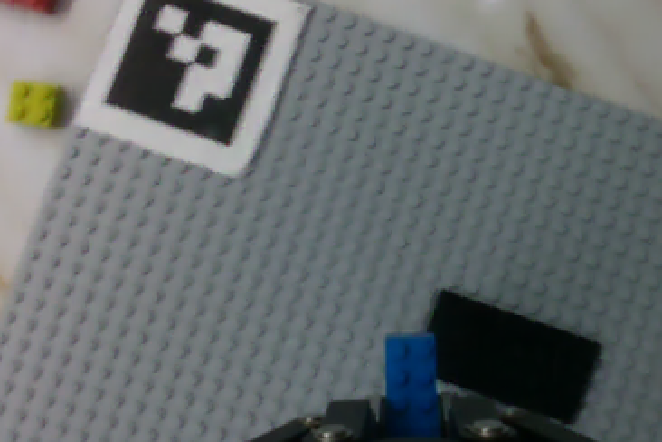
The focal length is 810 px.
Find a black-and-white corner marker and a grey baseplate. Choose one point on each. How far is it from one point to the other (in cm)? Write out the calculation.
Black-and-white corner marker: pixel (189, 76), depth ≈ 30.8 cm
Grey baseplate: pixel (216, 290), depth ≈ 30.6 cm
Gap across the image ≈ 8.1 cm
Depth gap = 30.8 - 30.6 = 0.2 cm
Total distance = √(gap across the image² + depth gap²) = √(8.1² + 0.2²) = 8.1 cm
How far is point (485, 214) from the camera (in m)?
0.311
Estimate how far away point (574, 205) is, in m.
0.313
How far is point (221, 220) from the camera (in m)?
0.308
